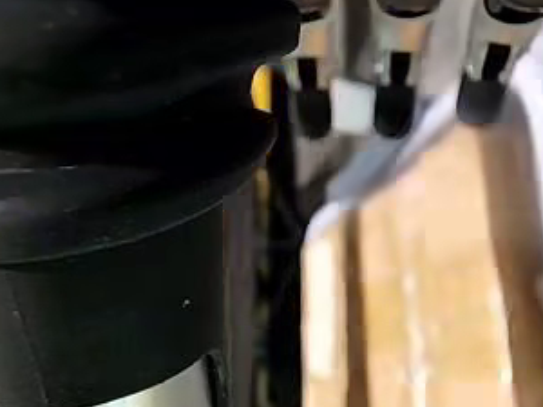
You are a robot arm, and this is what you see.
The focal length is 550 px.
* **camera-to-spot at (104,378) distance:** 0.07 metres.
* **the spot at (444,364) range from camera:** 0.28 metres.
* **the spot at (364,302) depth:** 0.36 metres.
